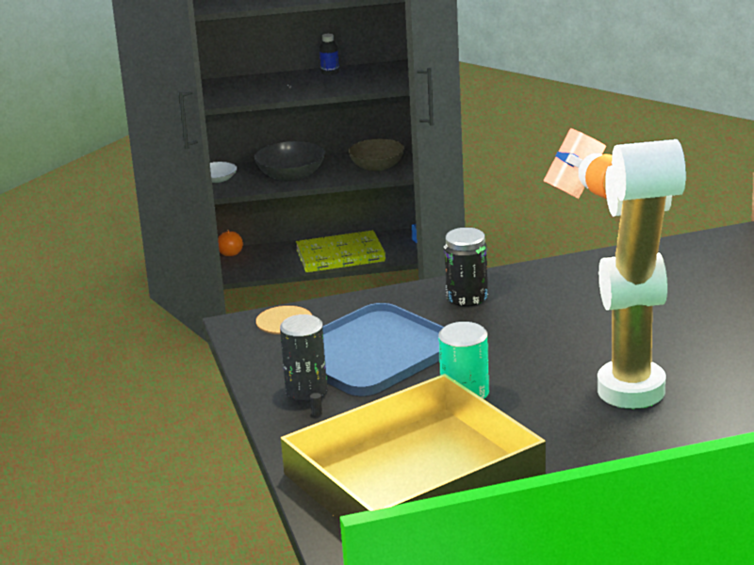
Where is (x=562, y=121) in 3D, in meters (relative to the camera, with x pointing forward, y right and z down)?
(5.816, 0.619, -0.537)

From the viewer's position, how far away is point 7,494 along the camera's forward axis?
13.022 feet

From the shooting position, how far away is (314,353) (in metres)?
2.677

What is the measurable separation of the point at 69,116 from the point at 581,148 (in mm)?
3104

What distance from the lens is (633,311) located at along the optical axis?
101.67 inches

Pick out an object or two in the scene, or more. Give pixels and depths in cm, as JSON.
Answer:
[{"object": "mug", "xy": [566, 172], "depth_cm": 291.1}, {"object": "can", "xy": [466, 356], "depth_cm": 263.1}]

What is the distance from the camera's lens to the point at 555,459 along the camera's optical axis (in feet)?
8.285

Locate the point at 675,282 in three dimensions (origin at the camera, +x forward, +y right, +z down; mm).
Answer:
(3001, 514, 1)

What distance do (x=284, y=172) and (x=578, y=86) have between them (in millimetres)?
1721

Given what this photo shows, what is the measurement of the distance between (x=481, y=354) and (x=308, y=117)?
7.739 feet

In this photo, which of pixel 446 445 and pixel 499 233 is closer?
pixel 446 445

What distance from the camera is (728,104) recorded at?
5.772m

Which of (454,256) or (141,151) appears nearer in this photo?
(454,256)

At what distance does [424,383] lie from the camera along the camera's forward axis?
2617mm

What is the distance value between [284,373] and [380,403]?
0.204 metres

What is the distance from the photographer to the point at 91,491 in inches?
156.06

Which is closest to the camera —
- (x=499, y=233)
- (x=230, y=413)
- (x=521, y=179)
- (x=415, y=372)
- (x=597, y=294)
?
(x=415, y=372)

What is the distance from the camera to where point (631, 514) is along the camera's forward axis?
6.686ft
